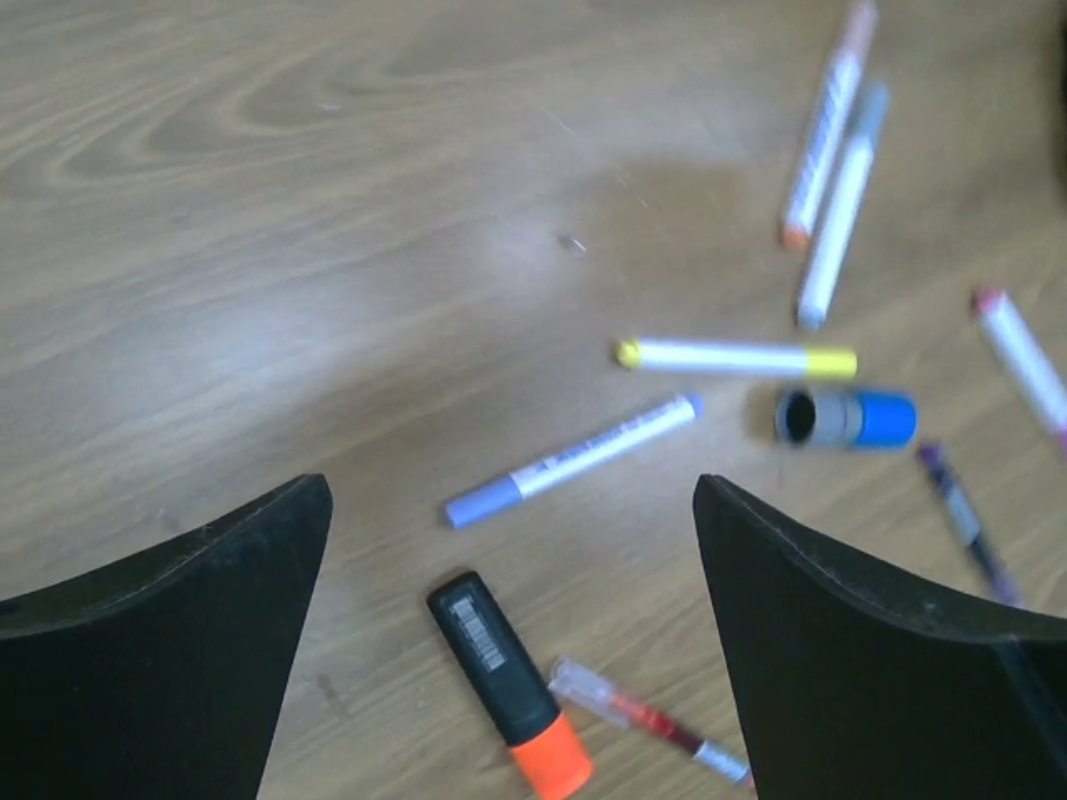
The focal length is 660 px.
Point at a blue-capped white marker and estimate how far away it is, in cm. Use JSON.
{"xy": [527, 482], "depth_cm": 27.3}
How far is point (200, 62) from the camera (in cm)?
23.9
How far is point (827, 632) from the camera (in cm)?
8.3
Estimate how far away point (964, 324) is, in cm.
34.9
